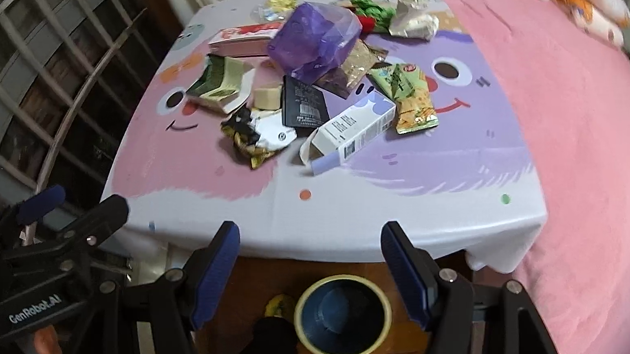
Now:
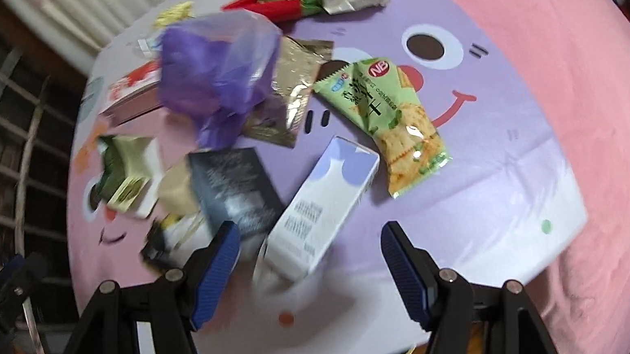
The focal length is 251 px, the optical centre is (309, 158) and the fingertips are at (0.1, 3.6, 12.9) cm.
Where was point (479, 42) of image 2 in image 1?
[485, 77]
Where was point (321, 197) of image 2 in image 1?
[357, 115]
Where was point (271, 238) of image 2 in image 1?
[321, 127]
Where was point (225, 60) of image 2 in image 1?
[329, 31]
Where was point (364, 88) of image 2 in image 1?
[398, 76]
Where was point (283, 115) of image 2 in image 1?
[345, 80]
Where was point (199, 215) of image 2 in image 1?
[279, 109]
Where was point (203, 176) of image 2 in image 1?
[292, 88]
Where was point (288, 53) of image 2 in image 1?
[358, 49]
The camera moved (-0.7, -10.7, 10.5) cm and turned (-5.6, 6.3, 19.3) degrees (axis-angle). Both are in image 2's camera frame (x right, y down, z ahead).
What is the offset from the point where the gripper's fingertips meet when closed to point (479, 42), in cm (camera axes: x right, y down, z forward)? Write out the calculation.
Match in image 1: (485, 77)
Lens distortion: noticeable, but triangulation still works here
Corrected for the turn = (485, 77) rotated by (5.6, -6.3, -19.3) degrees = (415, 6)
Disparity in x = 415 - 479 = -64 px
Pixels from centre = 415 - 309 = 106 px
Depth = (focal length * move right - pixels from centre * move ahead) / disparity = (251 * (-0.7) - 106 * 10.5) / (-64) = (-175.7 - 1113) / (-64) = -1288.7 / (-64) = 20.1 cm
Right of the camera: about 18.1 cm
Down from the camera: about -12.4 cm
Offset = (right, down, depth) - fingertips = (18.1, -12.4, 20.1) - (0.1, 3.6, 12.9) = (18.0, -16.0, 7.2) cm
Between the fingers? no
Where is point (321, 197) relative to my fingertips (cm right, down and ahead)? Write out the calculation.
Match in image 1: (357, 115)
Lens distortion: small
Corrected for the turn = (357, 115) rotated by (5.6, -6.3, -19.3) degrees = (309, 81)
Disparity in y = 81 - 197 = -116 px
Pixels from centre = 81 - 158 = -77 px
Depth = (focal length * move down - pixels from centre * move ahead) / disparity = (251 * (-10.7) - (-77) * 10.5) / (-116) = (-2685.7 - (-808.5)) / (-116) = -1877.2 / (-116) = 16.2 cm
Right of the camera = (x - centre x) * depth / focal length = (321 - 309) * 16.2 / 251 = 0.8 cm
Down from the camera = (y - centre y) * depth / focal length = (197 - 158) * 16.2 / 251 = 2.5 cm
Offset = (right, down, depth) - fingertips = (0.8, 2.5, 16.2) - (0.1, 3.6, 12.9) = (0.7, -1.1, 3.3) cm
Between the fingers? no
